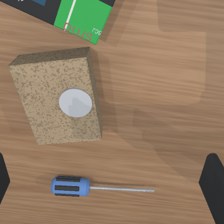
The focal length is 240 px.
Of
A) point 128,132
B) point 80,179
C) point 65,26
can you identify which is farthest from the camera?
point 80,179

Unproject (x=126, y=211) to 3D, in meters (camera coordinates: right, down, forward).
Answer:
(0.018, 0.124, 0.295)

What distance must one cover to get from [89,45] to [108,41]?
0.015m

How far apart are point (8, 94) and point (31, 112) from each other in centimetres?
3.7

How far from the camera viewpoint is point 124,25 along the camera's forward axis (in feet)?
0.565

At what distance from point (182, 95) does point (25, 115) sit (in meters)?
0.143

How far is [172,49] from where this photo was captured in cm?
18.2

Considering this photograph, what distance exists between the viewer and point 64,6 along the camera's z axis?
0.475 feet

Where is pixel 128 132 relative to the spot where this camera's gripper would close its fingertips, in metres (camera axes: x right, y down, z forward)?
(0.019, -0.005, 0.122)

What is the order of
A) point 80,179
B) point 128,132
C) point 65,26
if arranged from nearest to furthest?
1. point 65,26
2. point 128,132
3. point 80,179

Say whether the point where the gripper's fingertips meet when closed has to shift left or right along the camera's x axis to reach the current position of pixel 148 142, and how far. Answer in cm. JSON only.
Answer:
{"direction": "right", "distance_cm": 3.9}

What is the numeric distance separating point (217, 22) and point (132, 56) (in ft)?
0.214

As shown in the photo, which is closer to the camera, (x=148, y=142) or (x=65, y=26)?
(x=65, y=26)

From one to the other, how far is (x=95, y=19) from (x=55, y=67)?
0.142 ft

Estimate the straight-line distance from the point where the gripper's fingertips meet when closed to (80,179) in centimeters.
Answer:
15.9

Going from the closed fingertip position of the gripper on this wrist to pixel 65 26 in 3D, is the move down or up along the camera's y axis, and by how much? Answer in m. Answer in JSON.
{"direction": "up", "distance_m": 0.079}

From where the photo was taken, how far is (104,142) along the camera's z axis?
234 millimetres

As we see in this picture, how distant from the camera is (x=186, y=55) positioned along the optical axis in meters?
0.184

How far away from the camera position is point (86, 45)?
18.1 cm

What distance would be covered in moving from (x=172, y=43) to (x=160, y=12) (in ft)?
0.082

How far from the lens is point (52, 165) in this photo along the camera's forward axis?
25.3cm

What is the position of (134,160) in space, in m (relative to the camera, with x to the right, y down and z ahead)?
(0.023, 0.051, 0.247)

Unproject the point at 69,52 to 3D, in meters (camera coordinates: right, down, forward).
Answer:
(-0.031, -0.044, 0.175)

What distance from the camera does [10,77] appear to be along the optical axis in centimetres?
19.7

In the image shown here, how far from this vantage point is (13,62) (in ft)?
0.559
